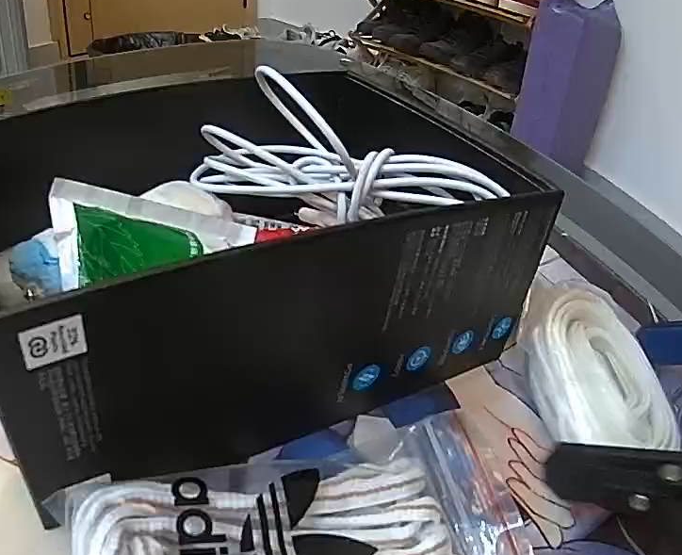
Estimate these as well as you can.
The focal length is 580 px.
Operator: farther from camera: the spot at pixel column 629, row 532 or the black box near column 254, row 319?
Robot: The spot at pixel column 629, row 532
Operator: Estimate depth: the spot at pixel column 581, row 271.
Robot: 30.4 centimetres
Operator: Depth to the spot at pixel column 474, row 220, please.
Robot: 16.2 centimetres
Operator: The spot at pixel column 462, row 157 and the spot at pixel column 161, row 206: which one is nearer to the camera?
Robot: The spot at pixel column 161, row 206
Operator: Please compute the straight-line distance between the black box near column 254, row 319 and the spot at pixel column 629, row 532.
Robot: 14.7 centimetres
